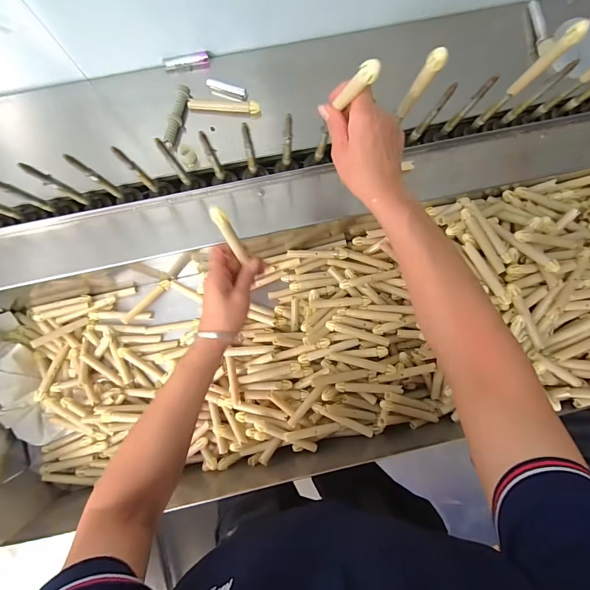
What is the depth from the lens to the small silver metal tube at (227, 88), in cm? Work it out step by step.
Opposite edges: (205, 84), (248, 96)
Physical span across the view ≈ 7.1 cm
Apparent span = √((248 − 205)² + (96 − 84)²) = 45 px
Focal length ≈ 350 px
Depth = focal length × physical span / apparent span = 350 × 7.1 / 45 = 55.2 cm
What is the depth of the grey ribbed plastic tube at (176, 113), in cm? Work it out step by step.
Opposite edges: (185, 85), (168, 147)
Physical span across the view ≈ 10.3 cm
Apparent span = √((185 − 168)² + (147 − 85)²) = 64 px
Depth = focal length × physical span / apparent span = 350 × 10.3 / 64 = 56.3 cm
